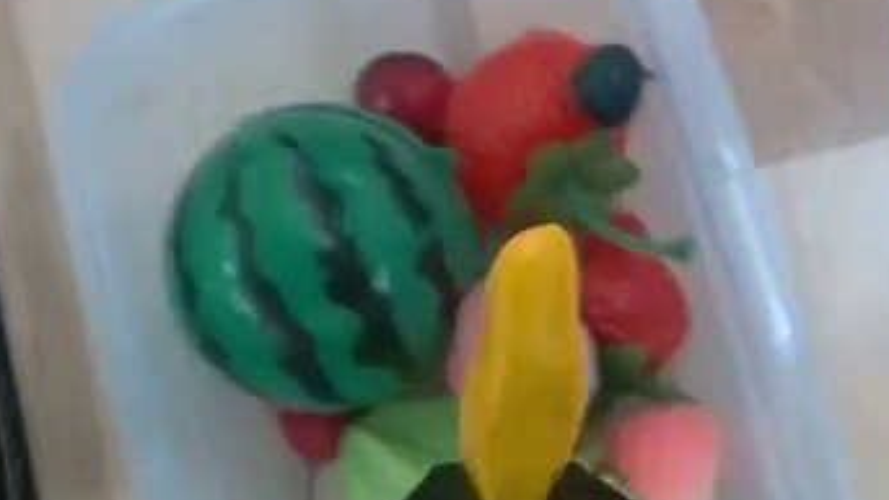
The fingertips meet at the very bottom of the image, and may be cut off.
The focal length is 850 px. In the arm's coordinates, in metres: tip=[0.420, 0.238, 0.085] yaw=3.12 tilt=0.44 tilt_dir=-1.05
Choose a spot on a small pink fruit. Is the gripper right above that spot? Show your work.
Small pink fruit: pixel (667, 436)
Spot straight below the gripper: (507, 493)
Offset right in the image ≈ 0.022 m
Offset up in the image ≈ 0.003 m
Image right, in the arm's axes = (cos(yaw), sin(yaw)) = (cos(3.12), sin(3.12)) = (-1.000, 0.022)
Image up, in the arm's axes = (-sin(yaw), cos(yaw)) = (-0.022, -1.000)
Move = offset right * image right + offset up * image up = 0.022 * (-1.000, 0.022) + 0.003 * (-0.022, -1.000) = (-0.022, -0.003) m
New position = tip + move = (0.420, 0.238) + (-0.022, -0.003) = (0.398, 0.235) m
Distance to move = sqrt((-0.022)^2 + (-0.003)^2) = 0.022 m
Lined up (within 0.02 m)? 0.022 >= 0.02, so no
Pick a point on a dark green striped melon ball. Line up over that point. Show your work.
Dark green striped melon ball: pixel (322, 237)
Spot straight below the gripper: (507, 493)
Offset right in the image ≈ -0.035 m
Offset up in the image ≈ 0.038 m
Image right, in the arm's axes = (cos(yaw), sin(yaw)) = (cos(3.12), sin(3.12)) = (-1.000, 0.022)
Image up, in the arm's axes = (-sin(yaw), cos(yaw)) = (-0.022, -1.000)
Move = offset right * image right + offset up * image up = -0.035 * (-1.000, 0.022) + 0.038 * (-0.022, -1.000) = (0.034, -0.039) m
New position = tip + move = (0.420, 0.238) + (0.034, -0.039) = (0.454, 0.199) m
Distance to move = sqrt(0.034^2 + (-0.039)^2) = 0.052 m
Lined up before the move (within 0.02 m)? 0.052 >= 0.02, so no
